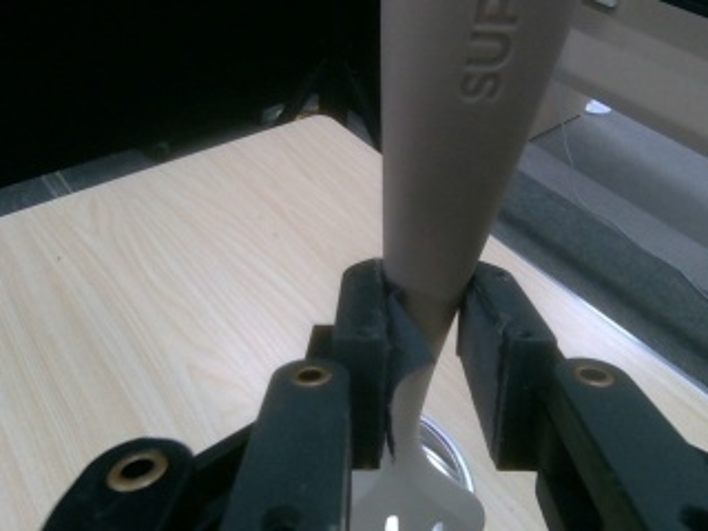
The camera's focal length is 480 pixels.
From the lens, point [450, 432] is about 401 mm away.
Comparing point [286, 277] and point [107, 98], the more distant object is point [107, 98].
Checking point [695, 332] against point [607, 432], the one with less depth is point [607, 432].
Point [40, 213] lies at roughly 541 mm from the camera.
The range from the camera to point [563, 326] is 490 mm.
